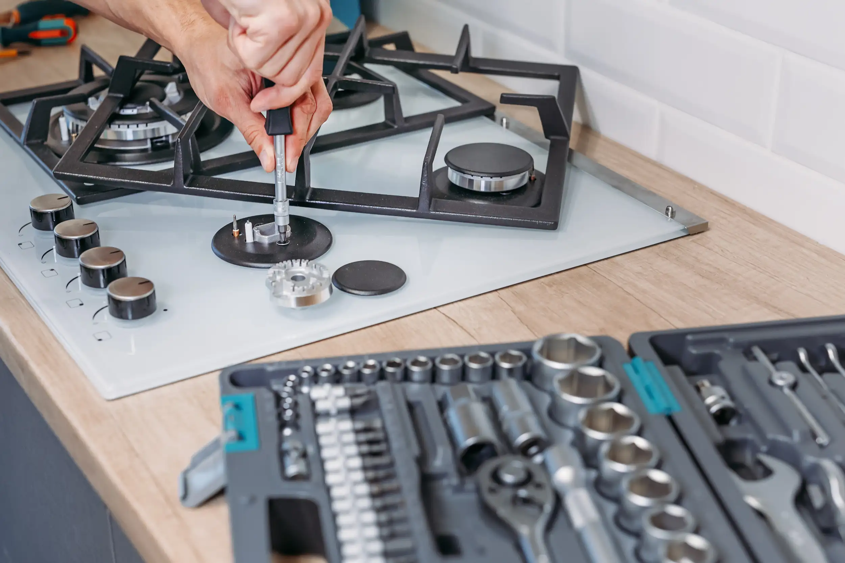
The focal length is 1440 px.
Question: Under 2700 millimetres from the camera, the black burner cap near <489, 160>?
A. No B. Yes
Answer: B

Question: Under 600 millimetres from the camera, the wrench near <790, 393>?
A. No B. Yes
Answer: A

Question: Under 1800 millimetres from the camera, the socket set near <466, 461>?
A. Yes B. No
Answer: A

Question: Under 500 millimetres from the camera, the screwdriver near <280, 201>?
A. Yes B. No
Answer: B

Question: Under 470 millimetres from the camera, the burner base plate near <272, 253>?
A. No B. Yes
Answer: A

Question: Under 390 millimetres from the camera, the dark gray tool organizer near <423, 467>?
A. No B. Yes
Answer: A

